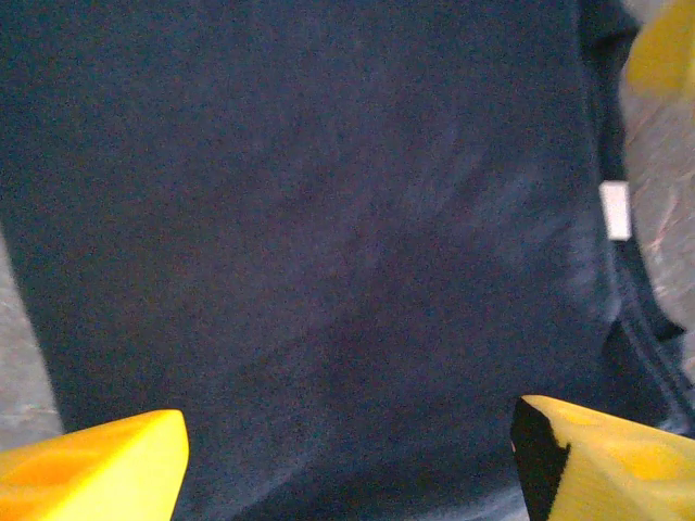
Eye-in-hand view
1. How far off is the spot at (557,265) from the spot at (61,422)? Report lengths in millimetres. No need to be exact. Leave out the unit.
195
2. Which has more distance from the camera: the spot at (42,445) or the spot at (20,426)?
spot at (20,426)
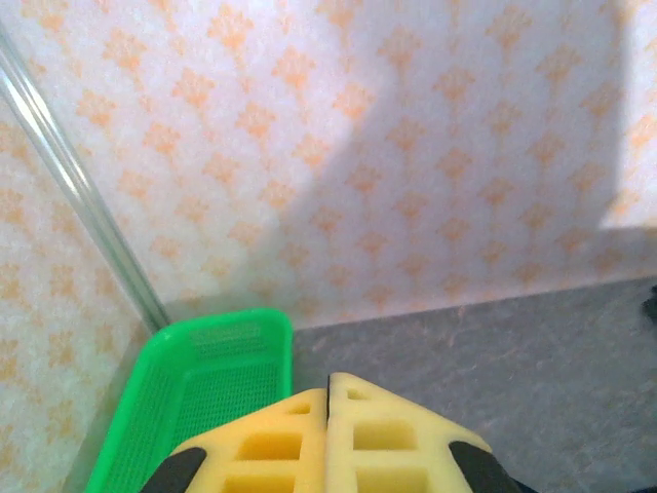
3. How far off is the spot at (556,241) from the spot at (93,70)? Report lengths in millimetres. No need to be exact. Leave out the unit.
783
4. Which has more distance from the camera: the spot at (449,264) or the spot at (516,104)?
spot at (449,264)
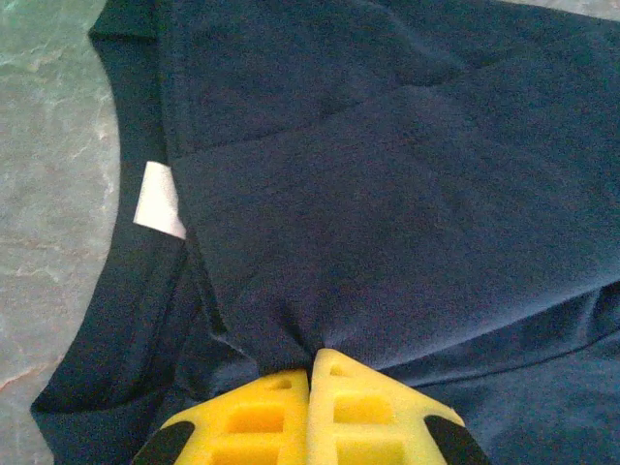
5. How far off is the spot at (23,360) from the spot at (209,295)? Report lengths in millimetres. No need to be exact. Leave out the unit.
75
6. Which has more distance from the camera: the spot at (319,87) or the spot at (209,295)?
spot at (319,87)
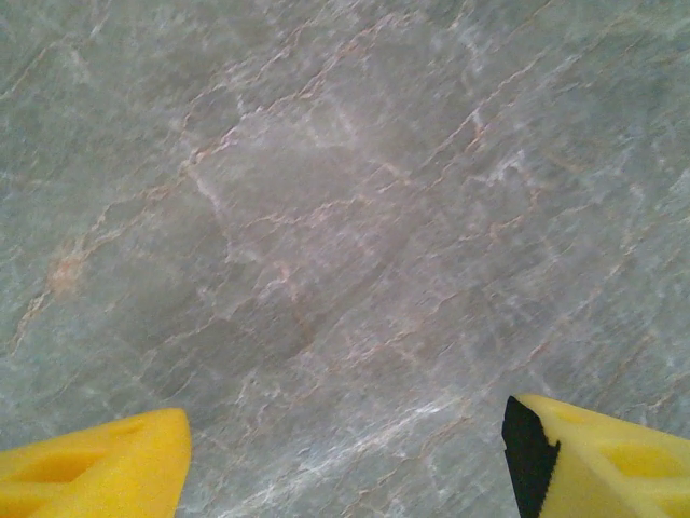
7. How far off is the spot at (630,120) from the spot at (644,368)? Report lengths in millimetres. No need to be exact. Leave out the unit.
146
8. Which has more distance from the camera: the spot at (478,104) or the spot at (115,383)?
spot at (478,104)
